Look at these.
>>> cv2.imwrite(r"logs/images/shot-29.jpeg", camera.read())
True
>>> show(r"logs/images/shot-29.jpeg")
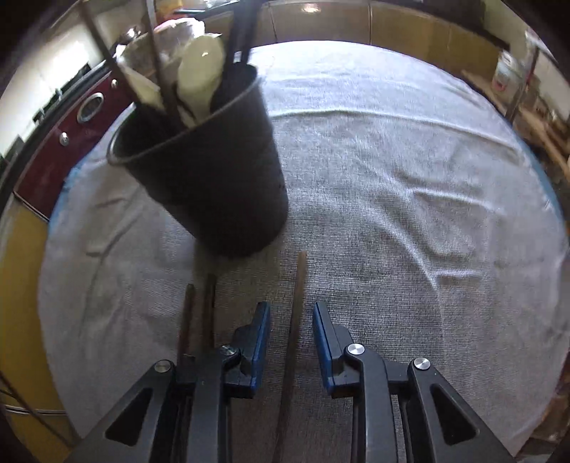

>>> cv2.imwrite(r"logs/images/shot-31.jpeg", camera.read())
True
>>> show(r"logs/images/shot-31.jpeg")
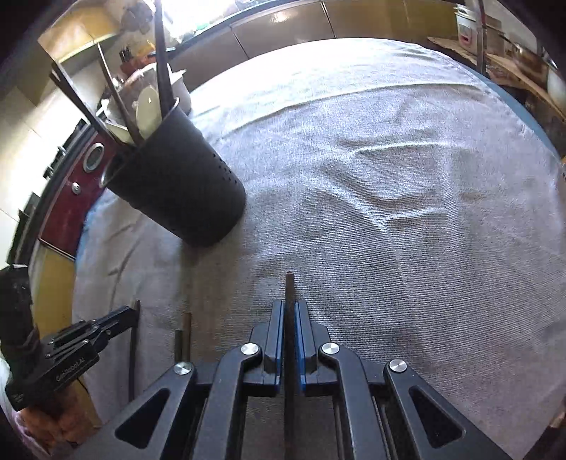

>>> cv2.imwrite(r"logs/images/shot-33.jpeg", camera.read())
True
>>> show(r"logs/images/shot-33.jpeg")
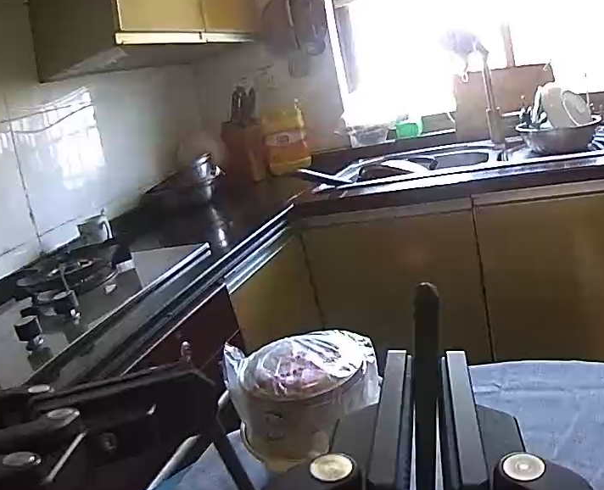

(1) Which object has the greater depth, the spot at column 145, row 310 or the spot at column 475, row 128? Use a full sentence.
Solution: In this photo, of the spot at column 145, row 310 and the spot at column 475, row 128, the more distant one is the spot at column 475, row 128.
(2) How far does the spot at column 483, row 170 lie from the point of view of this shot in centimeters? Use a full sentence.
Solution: Measured from the camera, the spot at column 483, row 170 is 115.2 centimeters away.
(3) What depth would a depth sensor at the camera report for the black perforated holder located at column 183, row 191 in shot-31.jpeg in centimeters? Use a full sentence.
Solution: The camera is separated from the black perforated holder located at column 183, row 191 in shot-31.jpeg by 12.8 centimeters.
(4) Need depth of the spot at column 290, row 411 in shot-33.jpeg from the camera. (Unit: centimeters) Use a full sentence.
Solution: The range from the camera to the spot at column 290, row 411 in shot-33.jpeg is 51.2 centimeters.
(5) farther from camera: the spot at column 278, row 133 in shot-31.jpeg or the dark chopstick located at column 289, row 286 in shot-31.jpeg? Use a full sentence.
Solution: Comparing the dark chopstick located at column 289, row 286 in shot-31.jpeg and the spot at column 278, row 133 in shot-31.jpeg, the more distant object is the spot at column 278, row 133 in shot-31.jpeg.
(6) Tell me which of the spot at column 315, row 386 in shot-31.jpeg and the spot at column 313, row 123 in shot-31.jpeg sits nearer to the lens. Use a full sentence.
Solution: When the spot at column 315, row 386 in shot-31.jpeg and the spot at column 313, row 123 in shot-31.jpeg are compared by distance to the camera, the closer is the spot at column 315, row 386 in shot-31.jpeg.
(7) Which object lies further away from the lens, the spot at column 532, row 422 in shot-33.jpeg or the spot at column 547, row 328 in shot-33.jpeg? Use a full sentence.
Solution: Of the pair the spot at column 532, row 422 in shot-33.jpeg and the spot at column 547, row 328 in shot-33.jpeg, the one farther out is the spot at column 547, row 328 in shot-33.jpeg.
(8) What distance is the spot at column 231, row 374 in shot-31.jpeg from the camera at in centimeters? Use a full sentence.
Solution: Relative to the camera, the spot at column 231, row 374 in shot-31.jpeg sits at a depth of 6.5 centimeters.
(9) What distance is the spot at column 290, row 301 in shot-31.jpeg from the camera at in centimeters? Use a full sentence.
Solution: The distance between the lens and the spot at column 290, row 301 in shot-31.jpeg is 13.3 centimeters.
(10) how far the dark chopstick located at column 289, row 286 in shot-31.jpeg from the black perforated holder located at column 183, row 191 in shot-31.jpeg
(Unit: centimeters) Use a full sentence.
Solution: As the crow flies, the dark chopstick located at column 289, row 286 in shot-31.jpeg to the black perforated holder located at column 183, row 191 in shot-31.jpeg is 9.4 centimeters.
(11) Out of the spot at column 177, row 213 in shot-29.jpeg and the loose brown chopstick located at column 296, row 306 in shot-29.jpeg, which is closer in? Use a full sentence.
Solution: Between the loose brown chopstick located at column 296, row 306 in shot-29.jpeg and the spot at column 177, row 213 in shot-29.jpeg, the nearer to the camera turns out to be the spot at column 177, row 213 in shot-29.jpeg.
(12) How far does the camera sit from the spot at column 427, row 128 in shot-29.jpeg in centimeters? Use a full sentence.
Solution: The depth of the spot at column 427, row 128 in shot-29.jpeg is 18.0 centimeters.
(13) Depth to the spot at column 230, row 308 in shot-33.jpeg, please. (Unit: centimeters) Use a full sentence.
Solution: The distance from the camera to the spot at column 230, row 308 in shot-33.jpeg is 98.5 centimeters.
